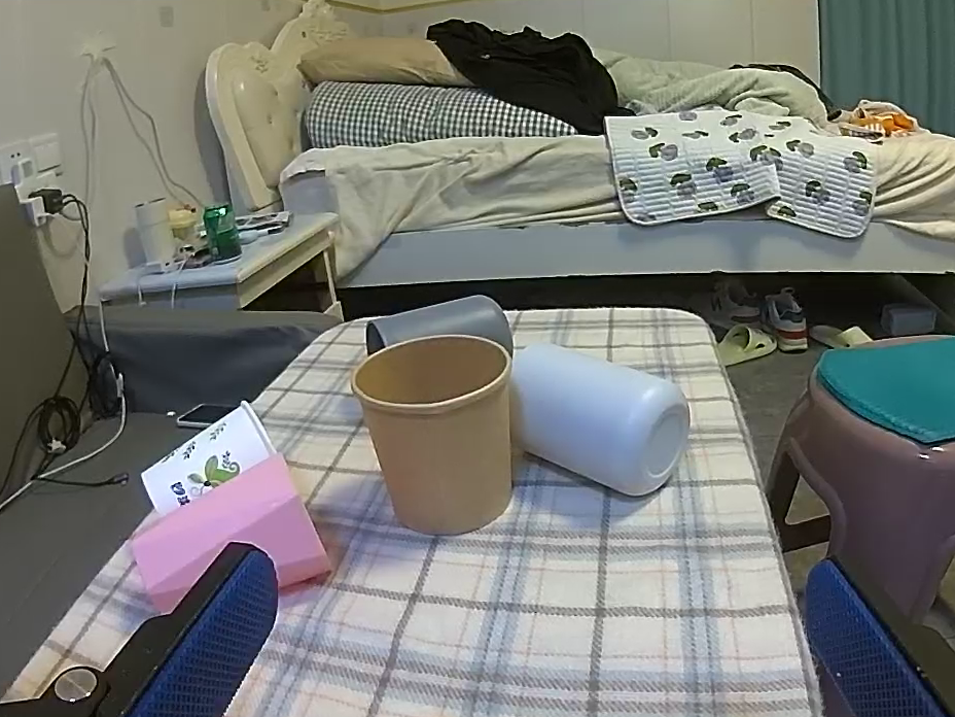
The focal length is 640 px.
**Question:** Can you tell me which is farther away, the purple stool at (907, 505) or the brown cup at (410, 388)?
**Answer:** purple stool

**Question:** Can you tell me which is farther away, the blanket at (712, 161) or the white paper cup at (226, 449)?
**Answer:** blanket

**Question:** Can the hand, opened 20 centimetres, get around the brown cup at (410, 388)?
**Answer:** yep

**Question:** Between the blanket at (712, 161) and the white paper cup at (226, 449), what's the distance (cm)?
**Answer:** 136.4

